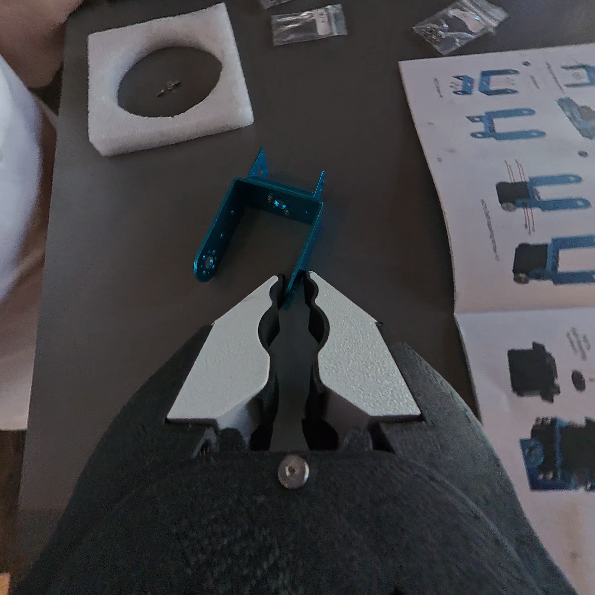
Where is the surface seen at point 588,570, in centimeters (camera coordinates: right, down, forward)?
(12.9, 12.1, 11.1)

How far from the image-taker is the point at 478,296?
0.14m

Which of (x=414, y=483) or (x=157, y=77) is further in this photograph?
(x=157, y=77)

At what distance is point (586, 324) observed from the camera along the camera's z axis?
0.14 m

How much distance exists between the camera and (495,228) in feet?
0.48

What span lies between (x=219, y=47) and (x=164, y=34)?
0.05 meters

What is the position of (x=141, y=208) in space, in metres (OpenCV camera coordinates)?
(-0.109, -0.062, 0.175)

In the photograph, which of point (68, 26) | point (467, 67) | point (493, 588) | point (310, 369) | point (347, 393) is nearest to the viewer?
point (493, 588)

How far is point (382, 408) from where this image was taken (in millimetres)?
66

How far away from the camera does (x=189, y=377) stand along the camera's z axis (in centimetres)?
7.5

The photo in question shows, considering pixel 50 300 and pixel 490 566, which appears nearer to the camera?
pixel 490 566

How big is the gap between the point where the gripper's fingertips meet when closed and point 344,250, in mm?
36

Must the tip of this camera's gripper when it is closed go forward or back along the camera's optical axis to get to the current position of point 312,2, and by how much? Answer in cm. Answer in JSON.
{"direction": "forward", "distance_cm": 7.0}

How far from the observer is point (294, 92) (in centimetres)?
19.7

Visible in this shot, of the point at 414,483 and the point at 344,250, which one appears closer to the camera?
the point at 414,483

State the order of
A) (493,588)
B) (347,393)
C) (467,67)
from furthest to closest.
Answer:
1. (467,67)
2. (347,393)
3. (493,588)

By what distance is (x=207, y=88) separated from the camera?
0.664 ft

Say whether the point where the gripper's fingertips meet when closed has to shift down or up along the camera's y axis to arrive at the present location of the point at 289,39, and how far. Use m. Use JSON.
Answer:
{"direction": "up", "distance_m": 0.206}

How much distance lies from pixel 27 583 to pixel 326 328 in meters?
0.08

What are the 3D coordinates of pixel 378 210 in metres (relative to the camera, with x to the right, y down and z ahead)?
(0.054, -0.058, 0.165)

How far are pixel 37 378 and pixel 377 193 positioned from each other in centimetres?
23.9

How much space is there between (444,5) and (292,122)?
177 millimetres

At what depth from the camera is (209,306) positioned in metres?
0.15

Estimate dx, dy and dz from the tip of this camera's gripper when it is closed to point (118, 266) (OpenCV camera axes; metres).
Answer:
(-0.116, -0.007, 0.011)

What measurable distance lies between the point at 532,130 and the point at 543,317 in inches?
5.14

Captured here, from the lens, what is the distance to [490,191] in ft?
0.51

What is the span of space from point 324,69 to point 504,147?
0.15 metres
